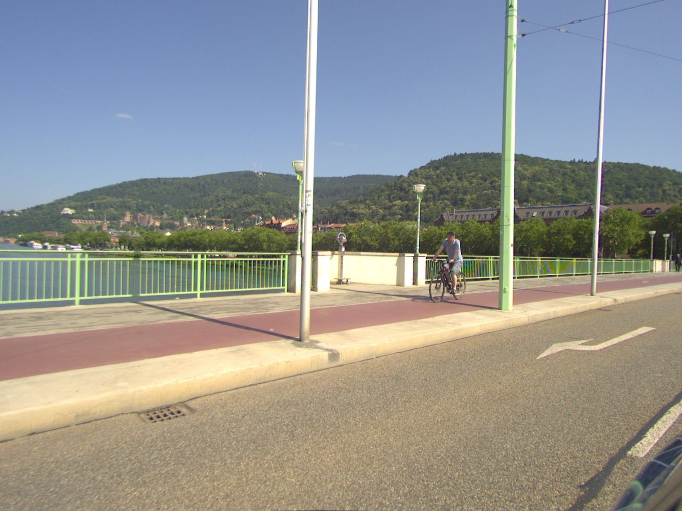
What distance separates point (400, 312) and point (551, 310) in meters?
4.12

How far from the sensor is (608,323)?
31.6 feet

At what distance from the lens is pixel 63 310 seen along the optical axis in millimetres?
7428

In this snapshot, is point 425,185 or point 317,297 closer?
point 317,297

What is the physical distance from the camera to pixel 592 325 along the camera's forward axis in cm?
930

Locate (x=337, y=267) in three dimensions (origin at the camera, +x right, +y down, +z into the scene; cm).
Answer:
(-14, 39, 1478)

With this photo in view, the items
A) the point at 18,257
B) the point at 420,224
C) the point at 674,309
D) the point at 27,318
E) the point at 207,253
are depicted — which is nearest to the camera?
the point at 27,318

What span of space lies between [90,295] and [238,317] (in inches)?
127

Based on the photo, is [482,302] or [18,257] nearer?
[18,257]

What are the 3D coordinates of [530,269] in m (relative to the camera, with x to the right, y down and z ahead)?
(9.43, 0.67, 21.54)

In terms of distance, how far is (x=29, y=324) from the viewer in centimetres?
630

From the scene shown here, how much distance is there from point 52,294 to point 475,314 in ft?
27.5

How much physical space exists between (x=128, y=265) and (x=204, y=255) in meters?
1.73

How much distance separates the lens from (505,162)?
33.0 feet

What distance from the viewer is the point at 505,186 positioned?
32.9 ft

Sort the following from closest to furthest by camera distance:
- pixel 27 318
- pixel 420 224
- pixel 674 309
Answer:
pixel 27 318 → pixel 674 309 → pixel 420 224

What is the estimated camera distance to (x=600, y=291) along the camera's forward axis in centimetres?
1509

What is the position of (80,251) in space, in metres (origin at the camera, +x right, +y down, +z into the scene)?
(-5.11, -0.08, 8.09)

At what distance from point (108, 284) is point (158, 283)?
1.01m

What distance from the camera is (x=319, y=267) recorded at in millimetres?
11903

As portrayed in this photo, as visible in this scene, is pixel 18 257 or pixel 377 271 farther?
pixel 377 271

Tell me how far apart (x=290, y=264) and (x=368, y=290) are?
2566mm

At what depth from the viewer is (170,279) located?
366 inches
